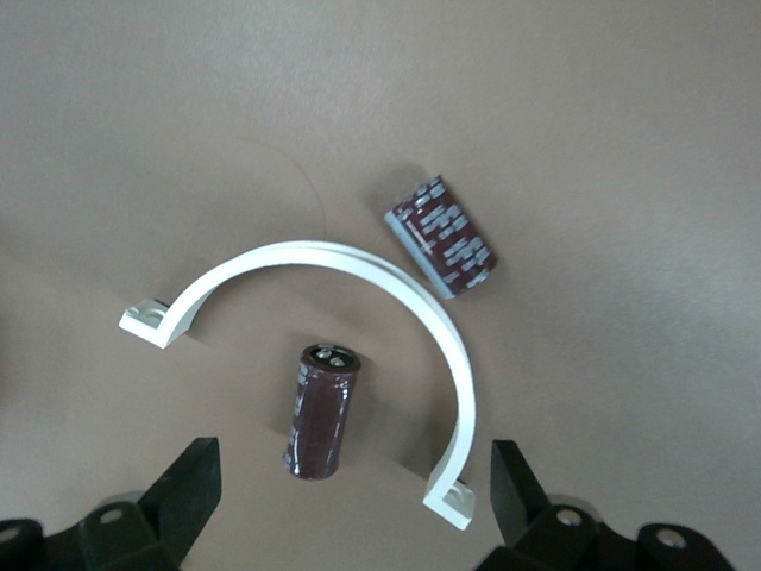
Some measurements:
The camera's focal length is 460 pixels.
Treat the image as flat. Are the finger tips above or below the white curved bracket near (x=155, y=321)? below
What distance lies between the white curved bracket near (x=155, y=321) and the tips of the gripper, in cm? 12.9 cm
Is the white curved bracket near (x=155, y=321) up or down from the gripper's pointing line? up
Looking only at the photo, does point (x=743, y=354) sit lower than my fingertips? no
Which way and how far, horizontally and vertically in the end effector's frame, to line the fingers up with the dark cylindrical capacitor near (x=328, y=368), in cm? left 1.6 cm, up 2.2 cm
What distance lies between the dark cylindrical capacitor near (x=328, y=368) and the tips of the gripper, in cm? 5.9 cm
